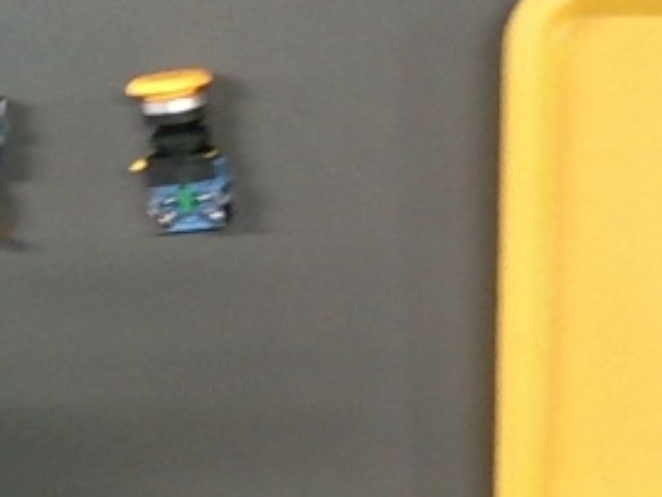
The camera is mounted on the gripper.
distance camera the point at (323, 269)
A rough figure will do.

51cm

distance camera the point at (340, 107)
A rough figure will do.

49cm

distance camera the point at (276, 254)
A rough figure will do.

52cm

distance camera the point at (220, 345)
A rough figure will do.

53cm

